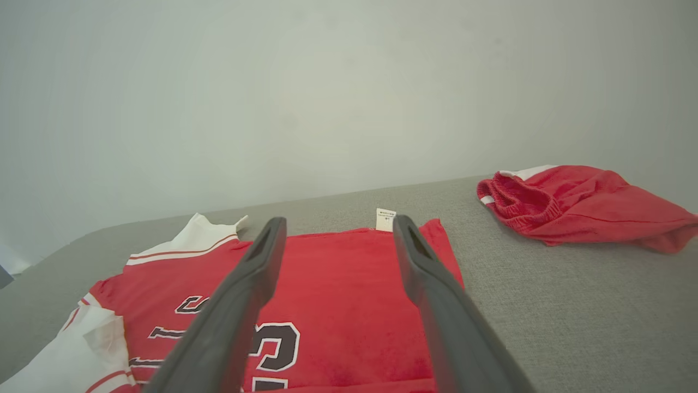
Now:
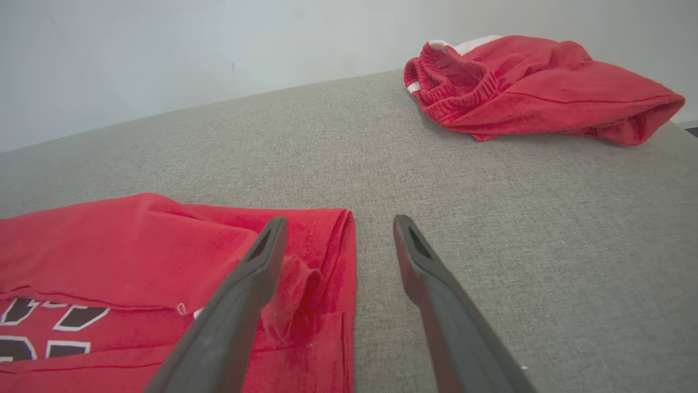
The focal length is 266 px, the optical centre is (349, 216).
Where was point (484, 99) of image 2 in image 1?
[551, 218]
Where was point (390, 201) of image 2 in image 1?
[490, 289]
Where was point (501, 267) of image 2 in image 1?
[585, 342]
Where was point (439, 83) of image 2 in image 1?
[513, 202]
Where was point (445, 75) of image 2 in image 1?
[515, 195]
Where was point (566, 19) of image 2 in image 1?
[598, 138]
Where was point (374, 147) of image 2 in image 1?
[467, 246]
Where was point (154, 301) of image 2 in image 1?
[330, 351]
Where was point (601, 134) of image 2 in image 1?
[644, 244]
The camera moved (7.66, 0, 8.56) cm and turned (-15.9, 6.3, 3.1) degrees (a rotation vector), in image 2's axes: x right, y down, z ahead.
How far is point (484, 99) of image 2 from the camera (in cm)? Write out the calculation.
In image 1: (551, 218)
Lens distortion: small
Corrected for the turn = (551, 218) rotated by (15.9, -6.3, -3.1) degrees = (513, 135)
Disparity in y = 135 − 99 = 36 px
Pixels from centre = 135 − 216 = -81 px
Depth = (focal length × move down − pixels from centre × move ahead) / disparity = (266 × 0 − (-81) × 8.56) / 36 = (0 − (-693.36)) / 36 = 693.36 / 36 = 19.3 cm
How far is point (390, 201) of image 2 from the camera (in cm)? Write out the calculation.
In image 1: (490, 289)
Lens distortion: small
Corrected for the turn = (490, 289) rotated by (15.9, -6.3, -3.1) degrees = (452, 205)
Disparity in x = 452 − 390 = 62 px
Pixels from centre = 452 − 349 = 103 px
Depth = (focal length × move right − pixels from centre × move ahead) / disparity = (266 × 7.66 − 103 × 8.56) / 62 = (2037.56 − 881.68) / 62 = 1155.88 / 62 = 18.6 cm
